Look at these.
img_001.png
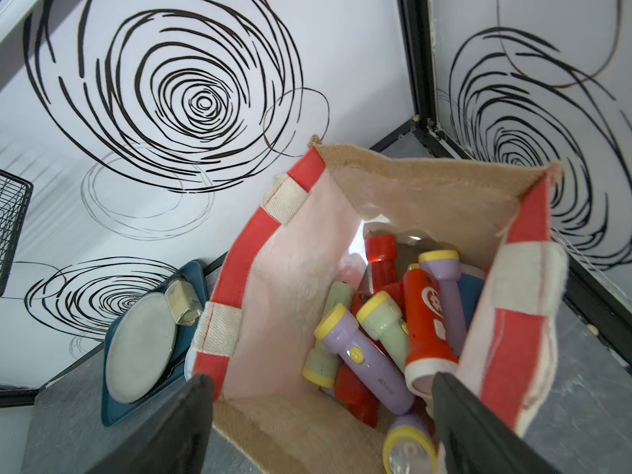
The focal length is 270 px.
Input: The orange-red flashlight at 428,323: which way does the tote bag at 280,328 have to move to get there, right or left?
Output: Right.
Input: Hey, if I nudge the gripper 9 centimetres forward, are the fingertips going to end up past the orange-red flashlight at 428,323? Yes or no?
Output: No.
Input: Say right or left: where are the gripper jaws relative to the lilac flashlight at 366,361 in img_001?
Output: Left.
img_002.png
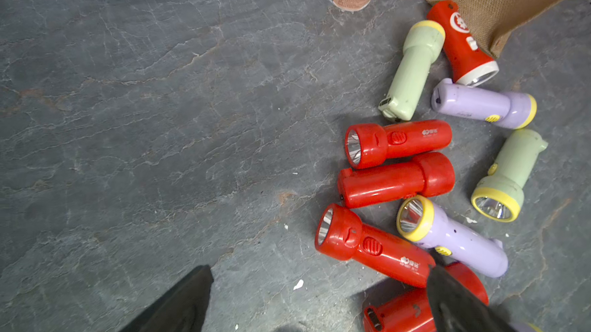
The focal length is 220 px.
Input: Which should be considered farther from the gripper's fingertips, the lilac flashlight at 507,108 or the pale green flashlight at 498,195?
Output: The lilac flashlight.
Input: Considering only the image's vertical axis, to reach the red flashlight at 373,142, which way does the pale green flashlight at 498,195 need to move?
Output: Up.
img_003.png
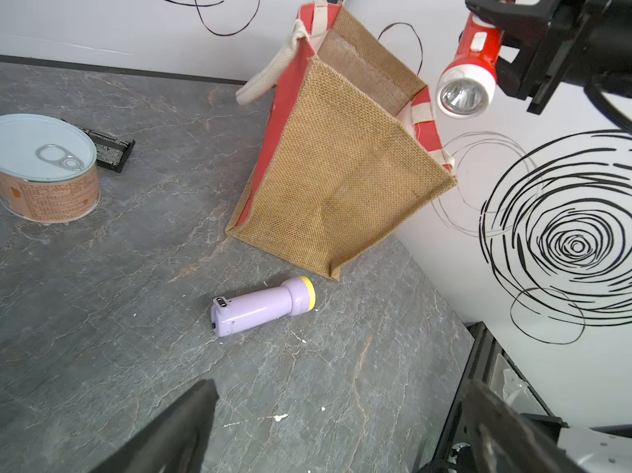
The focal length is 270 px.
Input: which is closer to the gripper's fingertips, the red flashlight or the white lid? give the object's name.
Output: The red flashlight.
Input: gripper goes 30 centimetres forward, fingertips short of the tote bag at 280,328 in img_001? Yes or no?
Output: No.
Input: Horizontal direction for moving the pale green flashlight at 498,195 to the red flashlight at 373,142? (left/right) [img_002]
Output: Left.
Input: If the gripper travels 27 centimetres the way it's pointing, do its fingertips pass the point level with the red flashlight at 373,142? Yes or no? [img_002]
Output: Yes.
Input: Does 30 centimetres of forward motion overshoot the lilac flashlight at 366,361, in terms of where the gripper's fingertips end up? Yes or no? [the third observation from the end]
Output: Yes.
